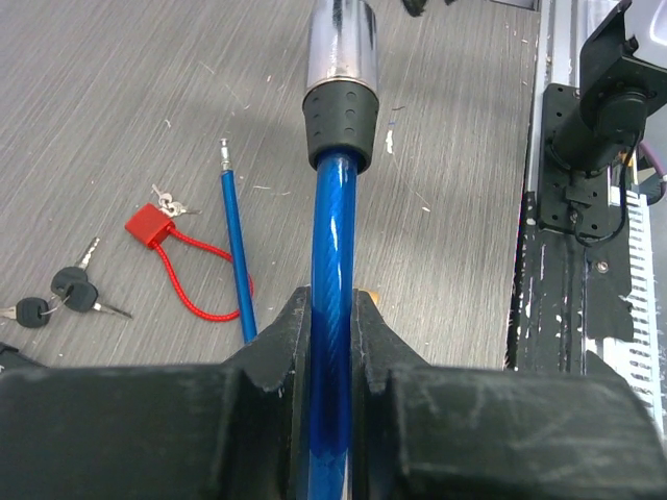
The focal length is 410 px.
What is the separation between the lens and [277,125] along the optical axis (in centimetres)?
45.6

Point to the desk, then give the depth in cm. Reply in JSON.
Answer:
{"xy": [125, 94], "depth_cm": 46.6}

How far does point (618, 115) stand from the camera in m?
0.34

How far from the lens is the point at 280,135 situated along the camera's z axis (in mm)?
451

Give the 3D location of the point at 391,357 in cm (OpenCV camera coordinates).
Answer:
(1.2, 2.2, 8.5)

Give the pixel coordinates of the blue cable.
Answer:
[336, 208]

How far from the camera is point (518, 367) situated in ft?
1.18

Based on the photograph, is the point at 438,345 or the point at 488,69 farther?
the point at 488,69

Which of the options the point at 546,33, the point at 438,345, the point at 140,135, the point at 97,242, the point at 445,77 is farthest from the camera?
the point at 546,33

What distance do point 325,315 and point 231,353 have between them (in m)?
0.27

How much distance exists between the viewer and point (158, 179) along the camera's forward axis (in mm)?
422

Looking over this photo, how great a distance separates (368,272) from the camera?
390 mm

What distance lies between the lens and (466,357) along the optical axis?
0.36 m

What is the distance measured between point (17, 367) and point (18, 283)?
3.53 inches

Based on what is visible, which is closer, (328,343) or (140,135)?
(328,343)

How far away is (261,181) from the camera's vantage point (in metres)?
0.43

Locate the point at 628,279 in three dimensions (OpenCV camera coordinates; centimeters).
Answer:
(28.8, 2.7, 39.4)

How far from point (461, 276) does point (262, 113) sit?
0.28 metres

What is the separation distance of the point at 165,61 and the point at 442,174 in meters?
0.35
